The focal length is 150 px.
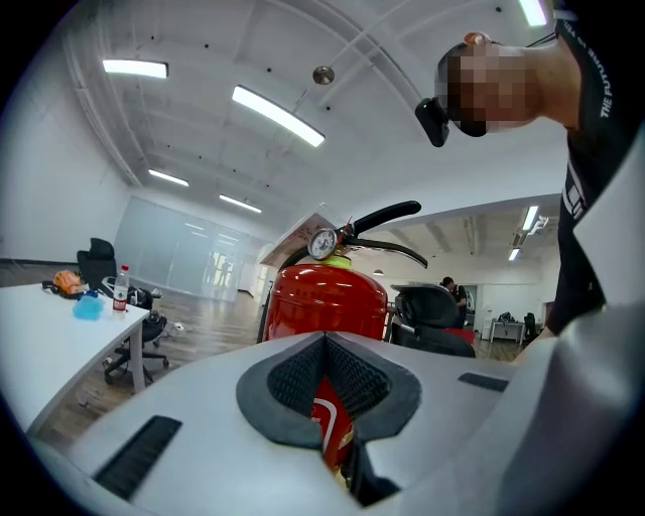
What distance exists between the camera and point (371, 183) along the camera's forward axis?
2454 millimetres

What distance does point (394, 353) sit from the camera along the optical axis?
70mm

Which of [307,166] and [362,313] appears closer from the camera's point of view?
[362,313]

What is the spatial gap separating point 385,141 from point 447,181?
4.405 ft

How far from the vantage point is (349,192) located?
2.871m

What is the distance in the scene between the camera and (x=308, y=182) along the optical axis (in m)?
3.698

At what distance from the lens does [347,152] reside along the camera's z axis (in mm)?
2574

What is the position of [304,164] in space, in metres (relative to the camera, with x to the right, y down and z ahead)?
(-0.425, -2.104, 3.130)

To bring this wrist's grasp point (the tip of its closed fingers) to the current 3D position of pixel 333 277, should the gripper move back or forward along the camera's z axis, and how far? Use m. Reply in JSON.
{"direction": "forward", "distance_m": 0.025}

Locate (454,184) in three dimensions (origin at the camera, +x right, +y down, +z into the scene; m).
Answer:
(1.561, -0.870, 1.390)

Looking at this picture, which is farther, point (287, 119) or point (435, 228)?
point (435, 228)

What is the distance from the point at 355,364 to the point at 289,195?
4.828m

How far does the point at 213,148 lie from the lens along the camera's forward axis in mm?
2765

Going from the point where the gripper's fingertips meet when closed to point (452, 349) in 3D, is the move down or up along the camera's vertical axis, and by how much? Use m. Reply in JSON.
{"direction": "down", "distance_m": 0.224}

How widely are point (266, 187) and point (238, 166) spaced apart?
1015mm

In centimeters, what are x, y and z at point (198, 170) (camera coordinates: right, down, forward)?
(-369.1, -255.1, 336.1)

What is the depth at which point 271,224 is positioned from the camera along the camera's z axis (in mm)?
5389

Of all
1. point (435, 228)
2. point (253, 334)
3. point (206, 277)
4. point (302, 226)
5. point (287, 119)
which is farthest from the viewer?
point (206, 277)

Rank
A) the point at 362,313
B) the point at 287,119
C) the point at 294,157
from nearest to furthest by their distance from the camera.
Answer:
the point at 362,313, the point at 287,119, the point at 294,157

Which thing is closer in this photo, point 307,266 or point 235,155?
point 307,266

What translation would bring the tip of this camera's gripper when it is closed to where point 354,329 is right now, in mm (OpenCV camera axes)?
(20, 13, 22)

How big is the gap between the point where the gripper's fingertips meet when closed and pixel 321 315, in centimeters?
2.3

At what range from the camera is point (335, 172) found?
3175 mm

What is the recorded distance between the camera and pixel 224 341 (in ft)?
6.122

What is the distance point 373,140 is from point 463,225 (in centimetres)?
312.7

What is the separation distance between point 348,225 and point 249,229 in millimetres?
5576

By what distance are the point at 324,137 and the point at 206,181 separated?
440.4cm
